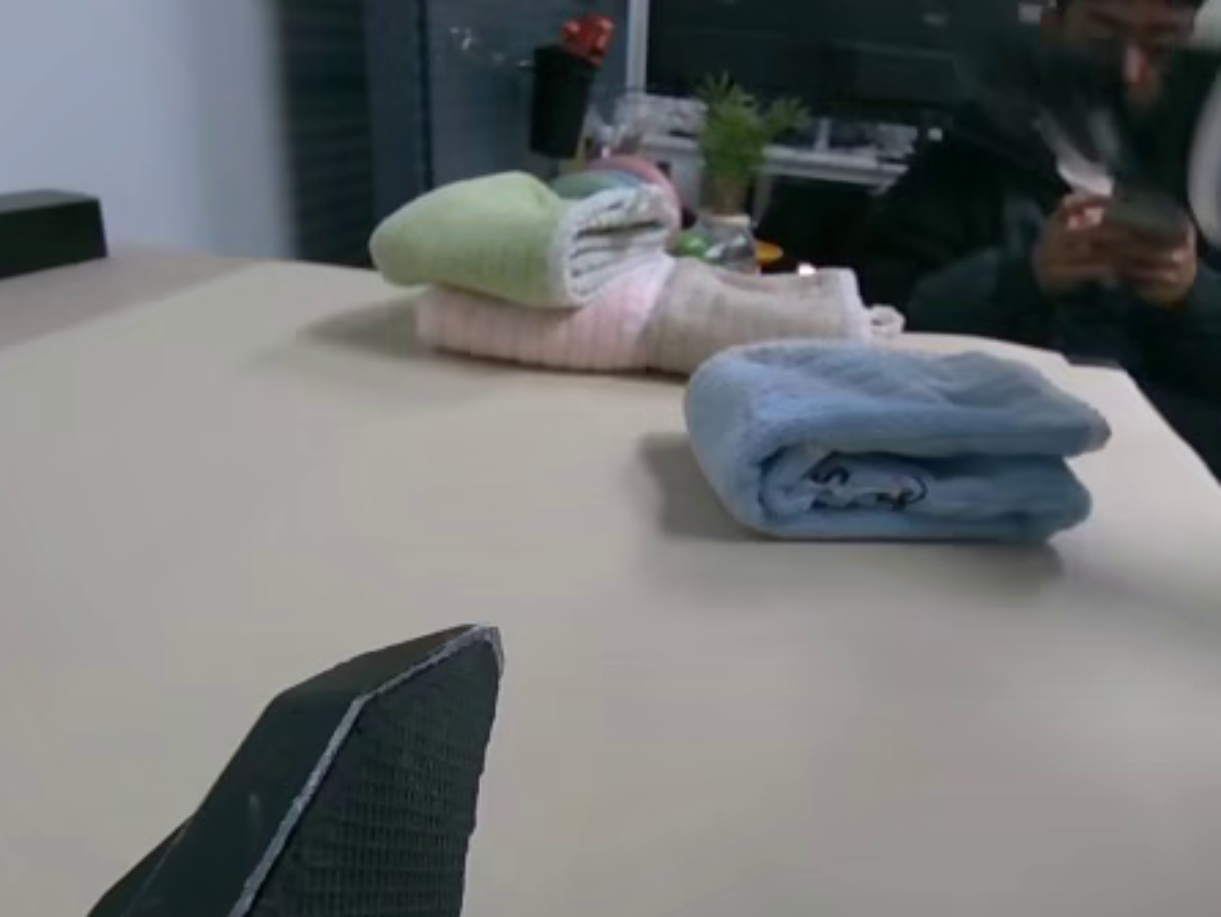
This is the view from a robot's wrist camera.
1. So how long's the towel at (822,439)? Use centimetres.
16.0 cm
